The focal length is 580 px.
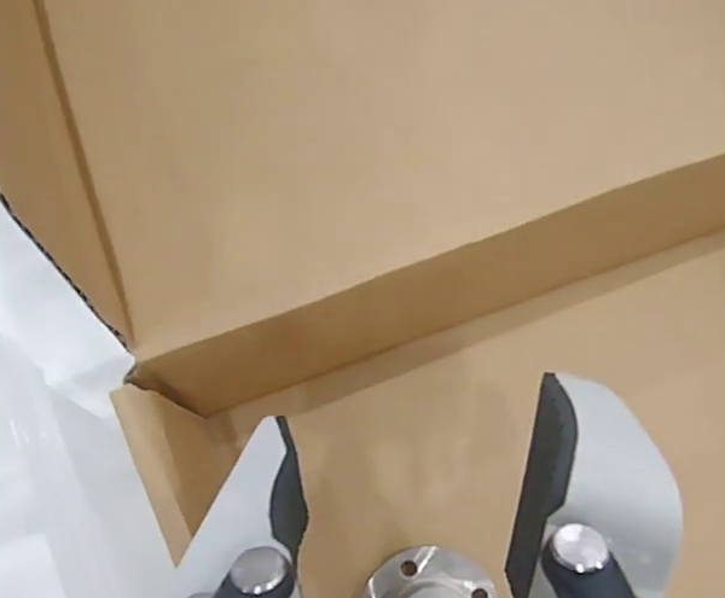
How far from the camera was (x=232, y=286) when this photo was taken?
188 millimetres

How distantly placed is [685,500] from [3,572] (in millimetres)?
277

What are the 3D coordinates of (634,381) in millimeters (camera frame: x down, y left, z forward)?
(36, -117, 237)

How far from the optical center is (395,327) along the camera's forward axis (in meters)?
0.229

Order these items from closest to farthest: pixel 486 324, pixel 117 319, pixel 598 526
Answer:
pixel 598 526, pixel 117 319, pixel 486 324

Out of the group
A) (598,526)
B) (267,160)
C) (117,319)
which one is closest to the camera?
(598,526)

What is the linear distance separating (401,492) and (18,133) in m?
0.172

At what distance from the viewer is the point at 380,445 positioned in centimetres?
23.4

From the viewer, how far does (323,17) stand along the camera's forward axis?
23.8cm

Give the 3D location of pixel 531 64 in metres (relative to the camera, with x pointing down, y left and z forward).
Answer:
(-0.085, -0.062, 0.221)

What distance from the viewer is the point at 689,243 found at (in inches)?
10.11

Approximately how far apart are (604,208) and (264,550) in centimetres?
16.7

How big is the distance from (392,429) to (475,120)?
0.123 metres

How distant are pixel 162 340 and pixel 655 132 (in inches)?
7.07

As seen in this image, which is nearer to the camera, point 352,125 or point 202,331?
point 202,331

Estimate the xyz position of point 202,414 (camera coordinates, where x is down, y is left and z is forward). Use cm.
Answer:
(4.7, 6.3, 23.2)

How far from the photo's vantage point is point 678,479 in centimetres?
22.3

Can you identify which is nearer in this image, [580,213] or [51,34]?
[580,213]

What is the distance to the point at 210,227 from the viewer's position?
197 mm

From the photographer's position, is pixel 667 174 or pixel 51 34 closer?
pixel 667 174

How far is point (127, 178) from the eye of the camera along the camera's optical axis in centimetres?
20.6

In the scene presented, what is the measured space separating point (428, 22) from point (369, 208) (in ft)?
0.289

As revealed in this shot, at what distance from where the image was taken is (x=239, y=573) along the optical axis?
84 mm
